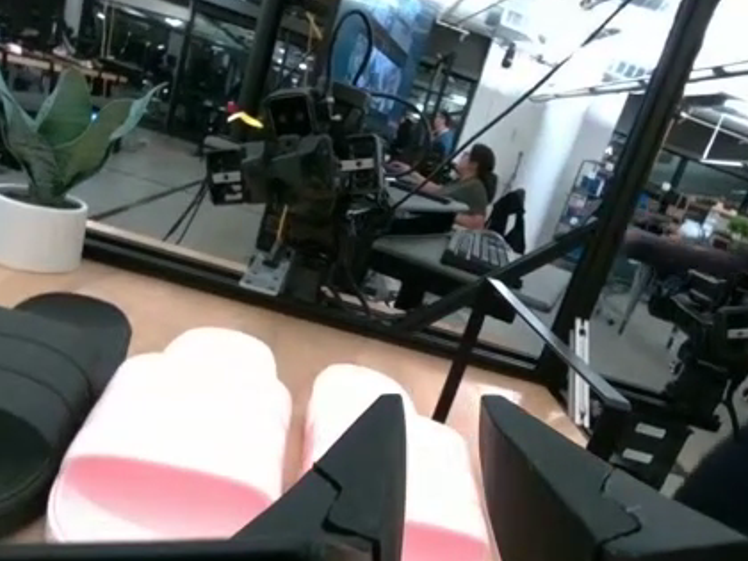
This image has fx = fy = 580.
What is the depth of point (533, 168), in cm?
364.2
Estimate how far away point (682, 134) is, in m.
3.793
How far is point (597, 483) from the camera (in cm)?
7.1
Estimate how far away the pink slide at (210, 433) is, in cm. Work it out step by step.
True size ≈ 9.7 cm
Endpoints: (77, 436), (287, 432)
Size in the image = √((287 − 77)² + (436 − 432)²) = 210 px
Distance = focal length × true size ÷ size in the image = 580 × 9.7 ÷ 210 = 26.8 cm
